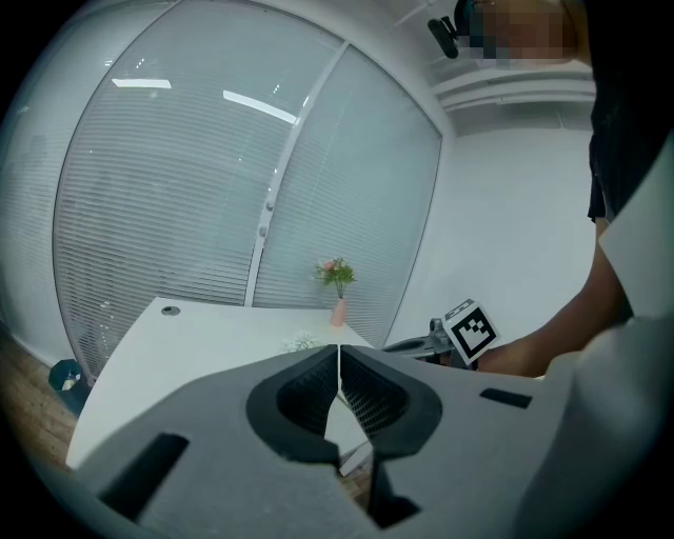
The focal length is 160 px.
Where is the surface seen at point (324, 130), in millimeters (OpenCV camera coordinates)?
(-62, -650, 603)

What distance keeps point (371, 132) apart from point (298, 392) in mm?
1069

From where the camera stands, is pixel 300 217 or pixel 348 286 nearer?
pixel 300 217

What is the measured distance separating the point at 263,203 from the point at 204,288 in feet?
1.389

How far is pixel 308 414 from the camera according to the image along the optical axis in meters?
0.065

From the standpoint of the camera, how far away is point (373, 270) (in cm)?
96.0

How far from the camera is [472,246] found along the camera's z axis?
39.01 inches

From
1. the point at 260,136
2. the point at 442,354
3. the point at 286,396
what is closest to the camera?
the point at 286,396

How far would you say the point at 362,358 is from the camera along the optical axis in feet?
0.280

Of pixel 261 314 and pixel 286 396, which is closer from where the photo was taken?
pixel 286 396

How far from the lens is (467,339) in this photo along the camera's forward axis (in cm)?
16.9

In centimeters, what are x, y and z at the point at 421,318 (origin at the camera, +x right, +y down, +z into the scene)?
(65.7, 39.2, 113.7)

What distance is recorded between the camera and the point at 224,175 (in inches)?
18.68

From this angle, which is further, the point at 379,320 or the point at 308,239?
the point at 379,320

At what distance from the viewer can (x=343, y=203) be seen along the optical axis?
0.752 metres

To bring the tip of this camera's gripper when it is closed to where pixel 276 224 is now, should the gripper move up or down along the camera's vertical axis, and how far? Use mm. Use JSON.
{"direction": "up", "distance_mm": 237}

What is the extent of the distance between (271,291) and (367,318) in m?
0.666

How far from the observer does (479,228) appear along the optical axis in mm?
967

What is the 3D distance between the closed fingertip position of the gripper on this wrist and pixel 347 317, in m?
0.878

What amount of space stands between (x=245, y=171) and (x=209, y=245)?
0.323 meters

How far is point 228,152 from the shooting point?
1.483 ft

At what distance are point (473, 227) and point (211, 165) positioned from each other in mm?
1622

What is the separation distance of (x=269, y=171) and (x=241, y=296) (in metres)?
0.536

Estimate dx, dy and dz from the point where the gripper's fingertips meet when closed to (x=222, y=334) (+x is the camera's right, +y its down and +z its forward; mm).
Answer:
(-363, 149, 297)

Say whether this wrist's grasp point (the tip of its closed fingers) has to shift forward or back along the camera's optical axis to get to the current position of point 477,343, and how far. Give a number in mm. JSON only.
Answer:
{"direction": "forward", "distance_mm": 51}

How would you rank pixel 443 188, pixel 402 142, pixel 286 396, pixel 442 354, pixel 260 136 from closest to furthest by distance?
pixel 286 396, pixel 442 354, pixel 260 136, pixel 402 142, pixel 443 188

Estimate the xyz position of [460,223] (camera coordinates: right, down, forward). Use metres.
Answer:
(0.970, -0.358, 1.053)
